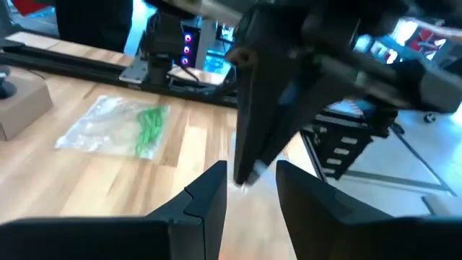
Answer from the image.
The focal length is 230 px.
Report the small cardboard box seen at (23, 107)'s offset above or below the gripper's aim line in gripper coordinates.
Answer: Down: 3.5 centimetres.
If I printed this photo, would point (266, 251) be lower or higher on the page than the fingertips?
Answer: Lower.
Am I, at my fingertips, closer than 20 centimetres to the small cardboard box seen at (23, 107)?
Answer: Nope.
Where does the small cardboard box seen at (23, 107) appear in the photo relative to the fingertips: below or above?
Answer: Above.
